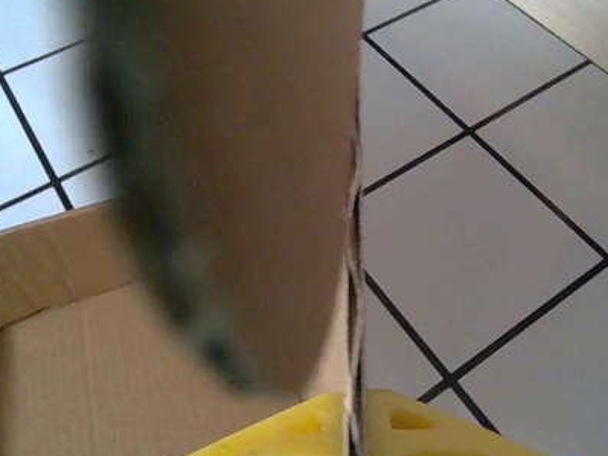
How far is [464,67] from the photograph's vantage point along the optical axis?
13.88 inches

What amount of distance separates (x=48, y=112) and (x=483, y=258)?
0.256 m

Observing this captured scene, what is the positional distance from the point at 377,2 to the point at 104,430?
300 millimetres

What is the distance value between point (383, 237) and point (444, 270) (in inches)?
1.33

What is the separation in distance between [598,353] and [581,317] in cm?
1.7

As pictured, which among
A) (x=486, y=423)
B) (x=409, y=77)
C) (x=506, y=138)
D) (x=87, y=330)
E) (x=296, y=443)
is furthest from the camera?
(x=409, y=77)

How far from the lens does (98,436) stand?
242 millimetres

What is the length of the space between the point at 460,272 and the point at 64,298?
0.179 meters

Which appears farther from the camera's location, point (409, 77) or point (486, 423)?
point (409, 77)

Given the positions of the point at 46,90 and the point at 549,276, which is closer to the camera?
the point at 549,276

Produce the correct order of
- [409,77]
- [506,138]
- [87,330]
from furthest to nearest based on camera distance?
[409,77]
[506,138]
[87,330]

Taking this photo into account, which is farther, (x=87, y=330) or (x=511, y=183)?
(x=511, y=183)

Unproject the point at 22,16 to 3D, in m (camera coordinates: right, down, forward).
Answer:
(-0.186, -0.140, 0.402)

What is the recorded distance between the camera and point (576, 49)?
355 millimetres

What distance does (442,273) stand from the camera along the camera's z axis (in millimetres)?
279

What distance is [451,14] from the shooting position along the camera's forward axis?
0.380m

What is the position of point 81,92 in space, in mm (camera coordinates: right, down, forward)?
(-131, -80, 360)

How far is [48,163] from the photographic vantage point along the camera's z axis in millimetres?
331

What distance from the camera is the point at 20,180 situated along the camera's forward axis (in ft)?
1.068

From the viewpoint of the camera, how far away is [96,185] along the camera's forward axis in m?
0.321

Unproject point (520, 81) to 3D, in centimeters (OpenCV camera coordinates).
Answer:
(12.8, -8.6, 34.4)

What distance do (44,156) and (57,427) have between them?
15.4 cm

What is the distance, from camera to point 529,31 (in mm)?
367
